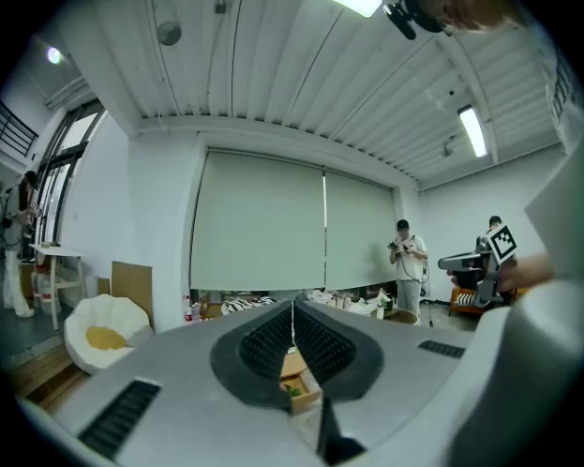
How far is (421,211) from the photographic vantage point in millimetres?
2639

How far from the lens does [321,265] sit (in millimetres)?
1911

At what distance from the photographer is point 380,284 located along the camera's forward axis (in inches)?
90.02

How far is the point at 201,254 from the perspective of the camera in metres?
1.477

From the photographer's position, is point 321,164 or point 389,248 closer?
point 389,248

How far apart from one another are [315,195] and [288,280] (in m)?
1.240

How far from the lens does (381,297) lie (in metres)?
1.332

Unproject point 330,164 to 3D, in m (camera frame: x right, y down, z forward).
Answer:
(0.598, -1.076, 2.038)

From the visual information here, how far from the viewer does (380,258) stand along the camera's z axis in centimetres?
228.6

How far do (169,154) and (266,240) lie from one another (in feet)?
5.356

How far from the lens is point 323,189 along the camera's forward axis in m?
2.046

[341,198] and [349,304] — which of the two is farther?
[341,198]

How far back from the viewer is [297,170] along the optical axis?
1.943 meters

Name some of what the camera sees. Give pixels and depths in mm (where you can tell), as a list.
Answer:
- open drawer [301, 386]
- person [407, 265]: 1606 mm

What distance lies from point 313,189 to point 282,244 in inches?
35.78

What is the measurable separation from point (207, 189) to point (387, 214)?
3073 mm

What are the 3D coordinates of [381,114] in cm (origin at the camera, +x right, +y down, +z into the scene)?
(110.8, -148.0, 127.7)

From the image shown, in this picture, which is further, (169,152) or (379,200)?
(379,200)
